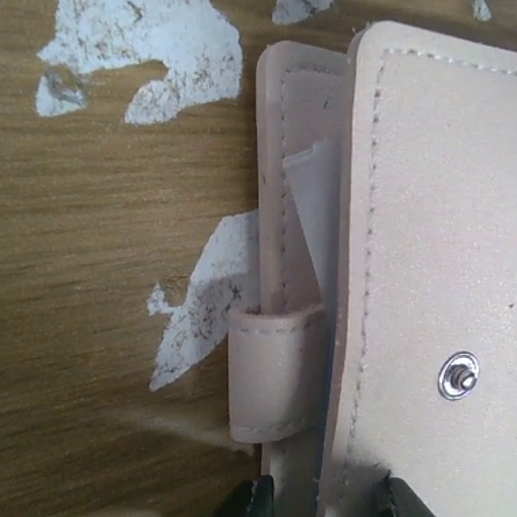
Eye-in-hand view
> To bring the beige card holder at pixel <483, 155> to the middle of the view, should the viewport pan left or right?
right
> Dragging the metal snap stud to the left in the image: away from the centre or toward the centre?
toward the centre
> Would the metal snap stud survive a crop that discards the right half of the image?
no
